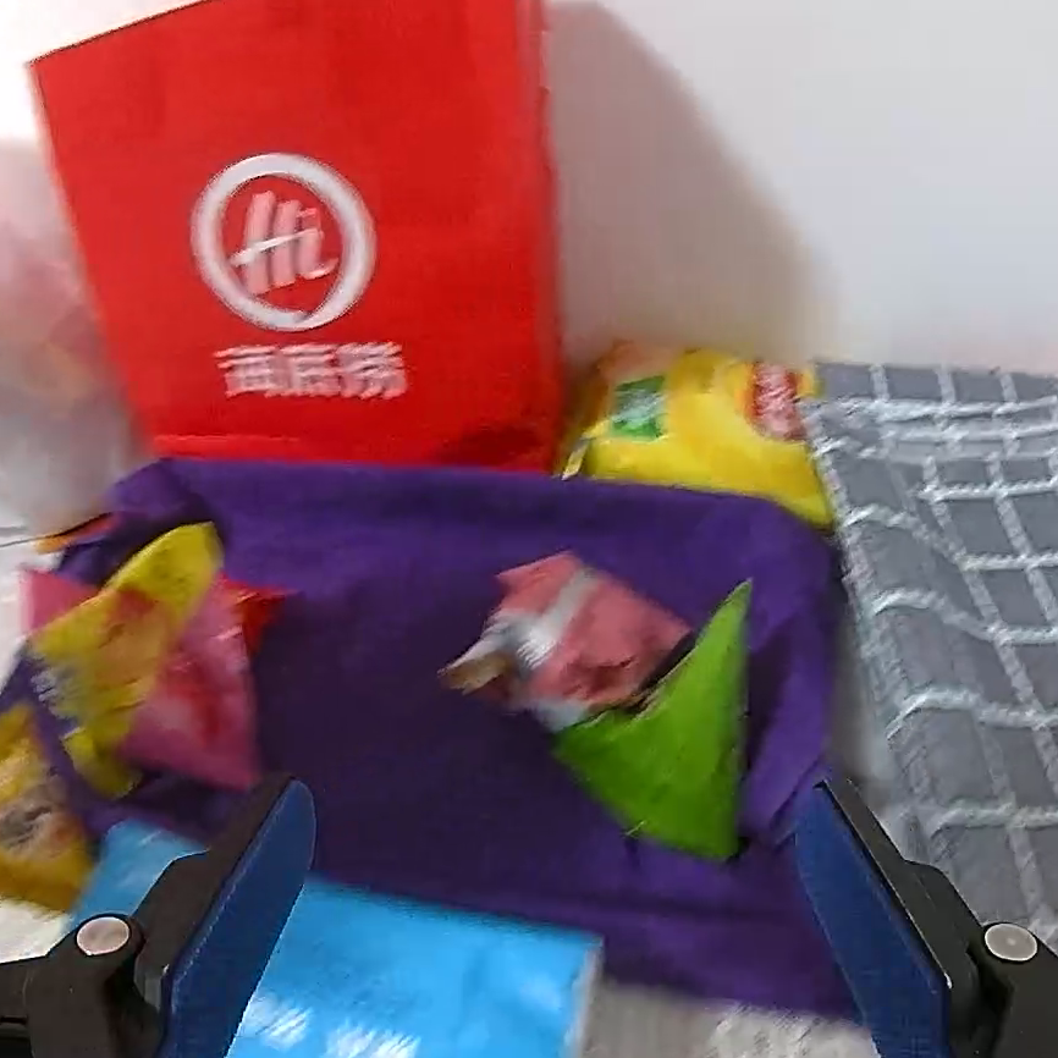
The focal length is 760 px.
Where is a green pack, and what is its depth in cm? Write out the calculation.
Location: (668, 747)
Edge pixels: (587, 717), (747, 722)
Apparent size = sqrt((747 - 587)^2 + (722 - 717)^2) = 160 px
Real size ≈ 5.3 cm
Distance from the camera = focal length * real size / apparent size = 760 * 5.3 / 160 = 25.2 cm
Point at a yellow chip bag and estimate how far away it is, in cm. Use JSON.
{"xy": [699, 429], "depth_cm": 36.3}
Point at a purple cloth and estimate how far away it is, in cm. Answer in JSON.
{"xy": [418, 563], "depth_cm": 35.3}
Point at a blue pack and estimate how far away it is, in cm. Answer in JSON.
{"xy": [394, 1040], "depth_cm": 15.9}
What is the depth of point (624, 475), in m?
0.357
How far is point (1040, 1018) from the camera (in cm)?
5.5
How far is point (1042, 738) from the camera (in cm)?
24.4
